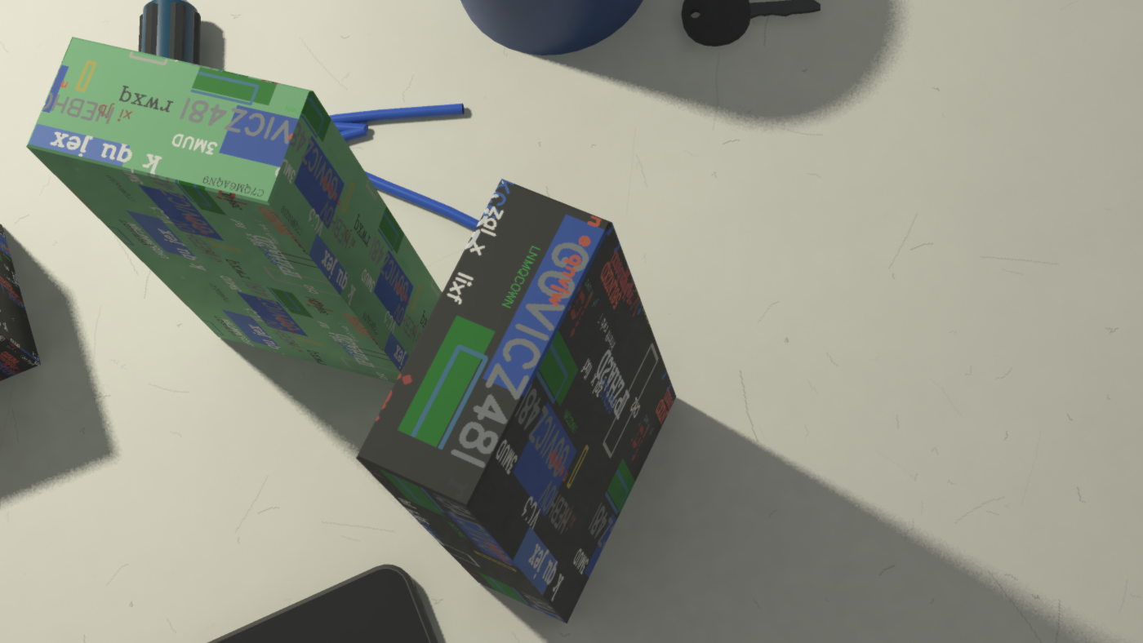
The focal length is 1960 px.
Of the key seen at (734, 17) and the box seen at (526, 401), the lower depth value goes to the box.
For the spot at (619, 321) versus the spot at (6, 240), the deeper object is the spot at (6, 240).
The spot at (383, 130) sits 30.4 inches from the camera.
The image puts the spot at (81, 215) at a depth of 30.8 inches.
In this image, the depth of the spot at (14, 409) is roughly 29.9 inches.
